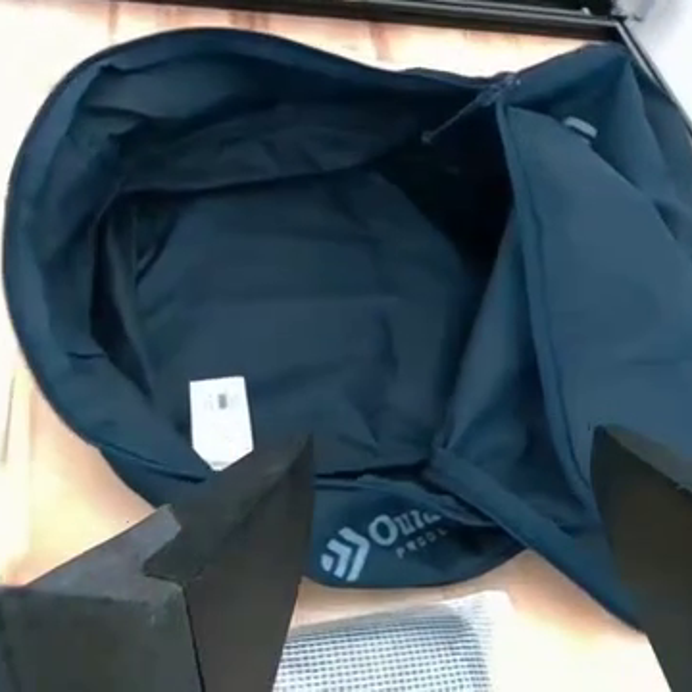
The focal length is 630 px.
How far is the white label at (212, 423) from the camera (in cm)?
34.6
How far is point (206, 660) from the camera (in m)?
0.061
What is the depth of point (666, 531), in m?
0.082
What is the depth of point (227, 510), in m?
0.071
